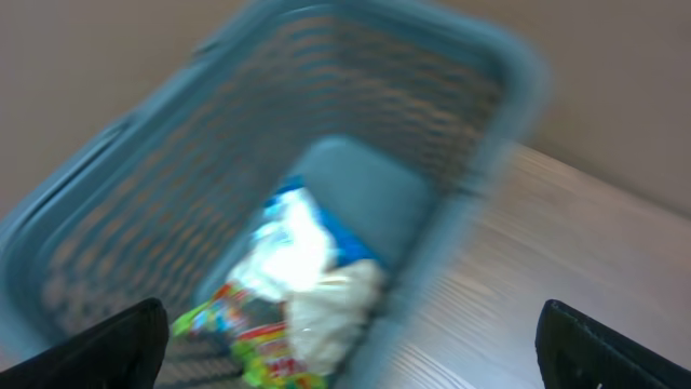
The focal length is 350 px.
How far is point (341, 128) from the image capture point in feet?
1.856

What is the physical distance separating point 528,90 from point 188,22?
487 mm

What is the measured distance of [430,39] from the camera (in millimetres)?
336

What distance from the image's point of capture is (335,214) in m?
0.533

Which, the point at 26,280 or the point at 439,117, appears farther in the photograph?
the point at 439,117

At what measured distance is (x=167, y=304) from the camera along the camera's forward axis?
0.427 meters

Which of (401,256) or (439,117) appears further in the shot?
(401,256)

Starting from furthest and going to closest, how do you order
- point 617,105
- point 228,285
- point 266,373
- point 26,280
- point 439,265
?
point 617,105
point 228,285
point 266,373
point 26,280
point 439,265

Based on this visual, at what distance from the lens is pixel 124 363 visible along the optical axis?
81 millimetres

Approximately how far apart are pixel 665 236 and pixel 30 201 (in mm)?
762

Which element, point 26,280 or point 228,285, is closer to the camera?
point 26,280

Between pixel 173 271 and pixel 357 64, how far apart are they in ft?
1.117

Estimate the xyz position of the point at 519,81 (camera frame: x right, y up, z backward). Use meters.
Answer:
(0.144, 0.096, -0.291)

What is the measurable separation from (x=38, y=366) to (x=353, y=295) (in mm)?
369

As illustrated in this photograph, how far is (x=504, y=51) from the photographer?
29.8 cm

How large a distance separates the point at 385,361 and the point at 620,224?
0.498 metres

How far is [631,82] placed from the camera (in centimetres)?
43.7

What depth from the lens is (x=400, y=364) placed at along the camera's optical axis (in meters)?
0.456

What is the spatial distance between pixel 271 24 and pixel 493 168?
281 mm

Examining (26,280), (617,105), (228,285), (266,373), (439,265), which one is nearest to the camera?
(439,265)

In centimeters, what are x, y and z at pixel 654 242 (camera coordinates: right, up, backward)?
(44.8, -6.8, -50.5)

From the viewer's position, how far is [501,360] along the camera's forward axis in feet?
1.475

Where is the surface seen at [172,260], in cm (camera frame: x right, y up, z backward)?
(-21.2, -7.9, -42.4)
